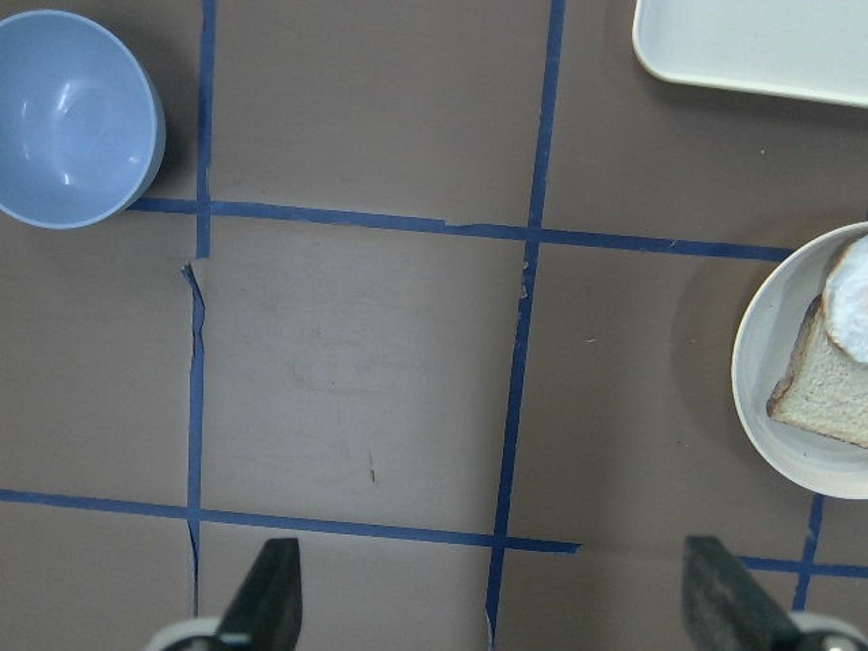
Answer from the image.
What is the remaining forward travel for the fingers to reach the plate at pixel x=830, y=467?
11.9 in
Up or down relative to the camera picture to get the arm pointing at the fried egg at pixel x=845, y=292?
up
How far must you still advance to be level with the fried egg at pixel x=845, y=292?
11.0 in
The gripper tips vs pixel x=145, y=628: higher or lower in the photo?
higher
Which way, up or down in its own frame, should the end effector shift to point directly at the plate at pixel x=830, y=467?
down
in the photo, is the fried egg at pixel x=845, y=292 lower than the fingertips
no
